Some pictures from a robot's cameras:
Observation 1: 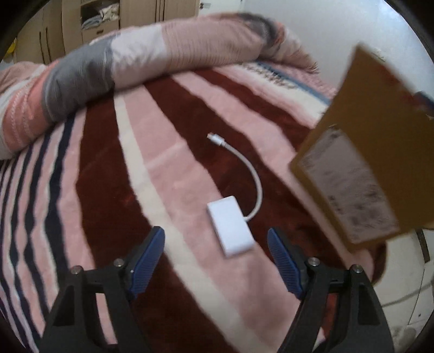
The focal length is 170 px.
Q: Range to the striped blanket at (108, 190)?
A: 0.160 m
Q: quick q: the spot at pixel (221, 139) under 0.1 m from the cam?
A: No
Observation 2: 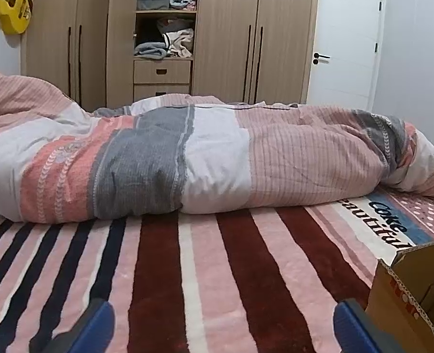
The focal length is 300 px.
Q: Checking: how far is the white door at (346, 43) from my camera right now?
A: 2.504 m
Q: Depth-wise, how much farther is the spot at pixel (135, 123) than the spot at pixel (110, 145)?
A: 0.284 m
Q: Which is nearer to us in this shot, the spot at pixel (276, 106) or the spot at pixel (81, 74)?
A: The spot at pixel (276, 106)
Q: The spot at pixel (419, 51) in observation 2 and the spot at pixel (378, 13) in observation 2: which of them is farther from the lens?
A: The spot at pixel (378, 13) in observation 2
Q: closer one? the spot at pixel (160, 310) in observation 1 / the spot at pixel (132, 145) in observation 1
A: The spot at pixel (160, 310) in observation 1
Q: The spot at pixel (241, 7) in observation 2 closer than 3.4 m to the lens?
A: Yes
